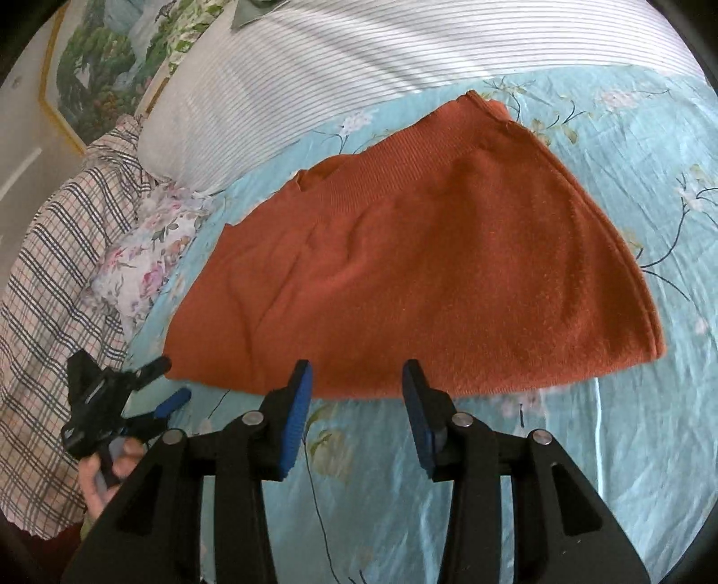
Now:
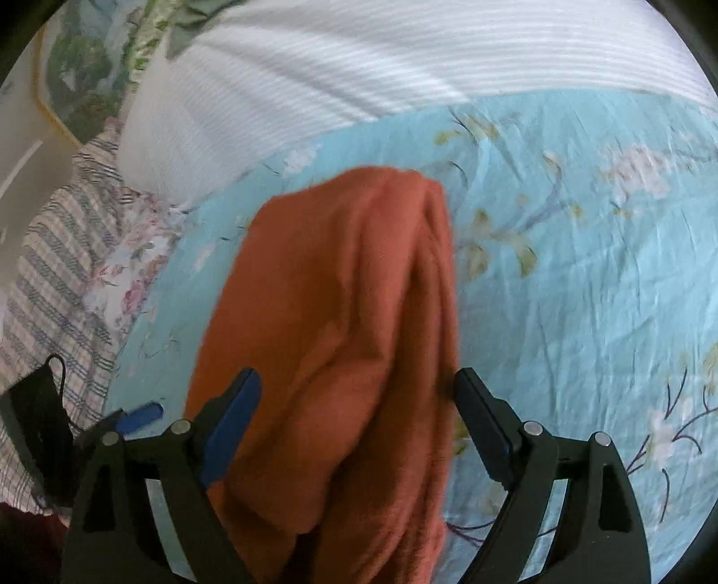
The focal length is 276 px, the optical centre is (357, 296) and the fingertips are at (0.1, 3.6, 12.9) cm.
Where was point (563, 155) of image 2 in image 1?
[571, 95]
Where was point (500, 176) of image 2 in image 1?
[537, 105]
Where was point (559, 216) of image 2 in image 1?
[582, 117]
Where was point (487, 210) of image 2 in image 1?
[538, 119]
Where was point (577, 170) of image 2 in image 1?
[582, 100]
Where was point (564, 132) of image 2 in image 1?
[567, 86]
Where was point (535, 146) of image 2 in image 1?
[551, 93]
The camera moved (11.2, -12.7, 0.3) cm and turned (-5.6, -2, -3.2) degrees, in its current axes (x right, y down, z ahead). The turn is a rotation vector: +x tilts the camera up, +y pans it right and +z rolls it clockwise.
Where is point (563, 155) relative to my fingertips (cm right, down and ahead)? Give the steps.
Same point in image 1: (571, 95)
Lens distortion: too large to triangulate
Estimated depth ≈ 13.9 cm
Right of the camera ≈ 15.2 cm
Down from the camera ≈ -10.4 cm
From the fingertips = (right, down, depth) − fingertips = (15.2, -10.4, 13.9) − (0.1, 3.6, 12.9) = (15.1, -14.0, 1.0) cm
Between the fingers? no
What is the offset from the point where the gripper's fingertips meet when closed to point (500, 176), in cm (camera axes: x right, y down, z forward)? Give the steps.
Same point in image 1: (537, 105)
Lens distortion: too large to triangulate
Estimated depth ≈ 16.4 cm
Right of the camera ≈ 10.2 cm
Down from the camera ≈ -8.6 cm
From the fingertips = (right, down, depth) − fingertips = (10.2, -8.6, 16.4) − (0.1, 3.6, 12.9) = (10.1, -12.2, 3.5) cm
Between the fingers? no
